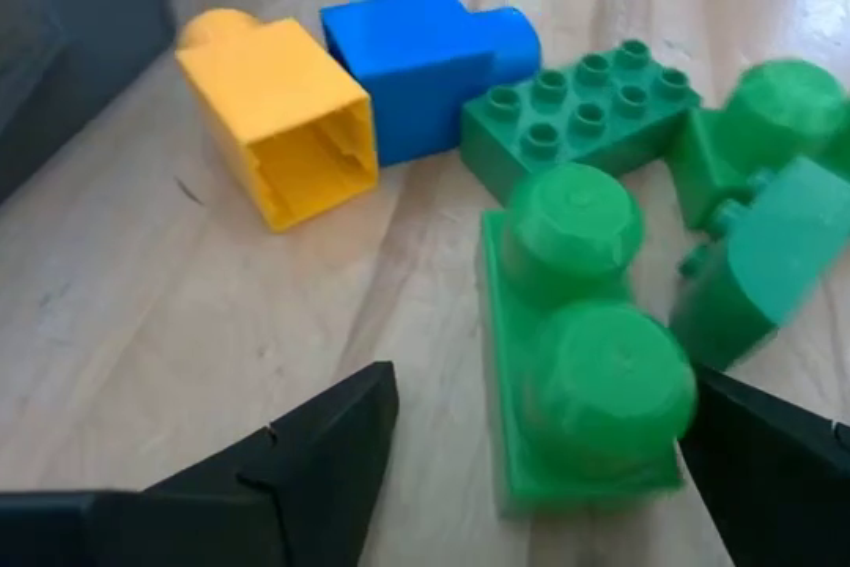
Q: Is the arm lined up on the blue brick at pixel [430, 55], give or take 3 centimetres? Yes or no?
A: No.
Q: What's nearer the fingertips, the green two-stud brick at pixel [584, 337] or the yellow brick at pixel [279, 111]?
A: Pretty sure it's the green two-stud brick.
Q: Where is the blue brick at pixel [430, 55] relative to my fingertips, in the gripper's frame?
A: Go 2.2 centimetres left, 6.6 centimetres up and 4.0 centimetres forward.
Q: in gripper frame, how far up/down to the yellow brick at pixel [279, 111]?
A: You'd move 5.4 centimetres up.
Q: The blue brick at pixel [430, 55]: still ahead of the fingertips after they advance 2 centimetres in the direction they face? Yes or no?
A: Yes.
